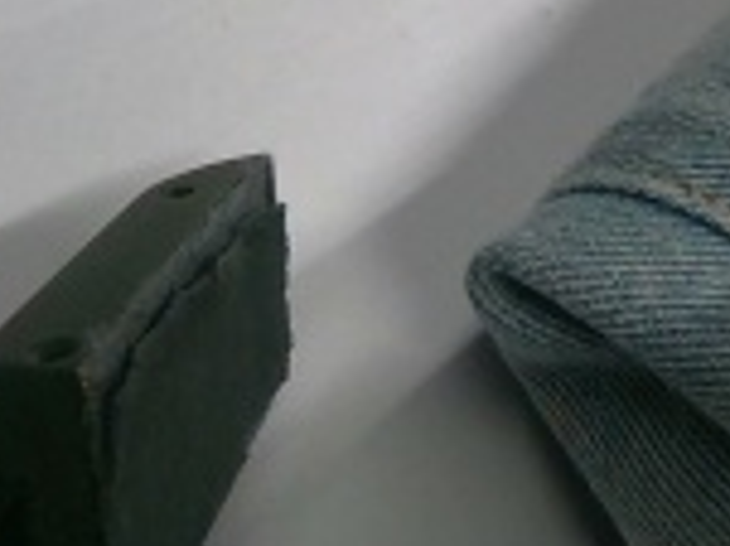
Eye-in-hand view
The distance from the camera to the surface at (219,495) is 85mm.
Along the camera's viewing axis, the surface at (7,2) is 114mm out.
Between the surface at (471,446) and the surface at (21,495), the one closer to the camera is the surface at (21,495).
